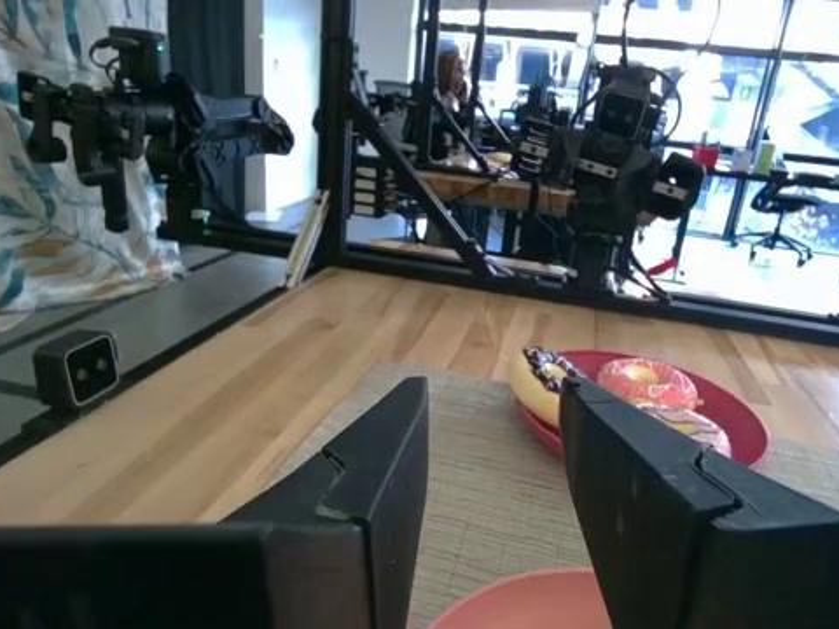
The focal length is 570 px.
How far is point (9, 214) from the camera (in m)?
2.145
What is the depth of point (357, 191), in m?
0.824
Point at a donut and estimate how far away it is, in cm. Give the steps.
Pixel: (642, 381)
Edges: (598, 378), (692, 385)
Size in pixels = sqrt((692 - 598)^2 + (385 - 378)^2) = 94 px
Real size ≈ 7.8 cm
Distance = focal length * real size / size in pixels = 570 * 7.8 / 94 = 47.3 cm
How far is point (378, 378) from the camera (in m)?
0.510
